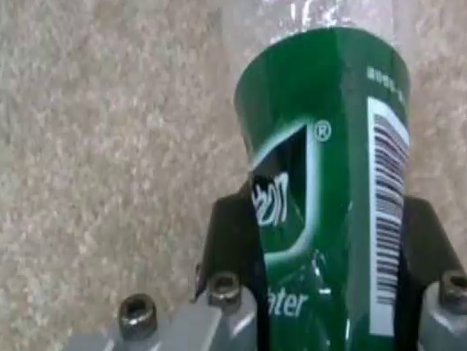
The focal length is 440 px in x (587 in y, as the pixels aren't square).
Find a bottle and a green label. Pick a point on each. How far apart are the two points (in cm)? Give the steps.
Bottle: at (318, 25), depth: about 10.6 cm
Green label: at (324, 97), depth: about 10.1 cm
Offset in the image plane: about 1.4 cm
Depth offset = 10.6 - 10.1 = 0.5 cm
Straight-line distance = sqrt(offset in the image plane^2 + depth offset^2) = sqrt(1.4^2 + 0.5^2) = 1.5 cm
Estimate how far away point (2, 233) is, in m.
0.161
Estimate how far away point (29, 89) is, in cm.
17.7
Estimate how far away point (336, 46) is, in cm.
10.4
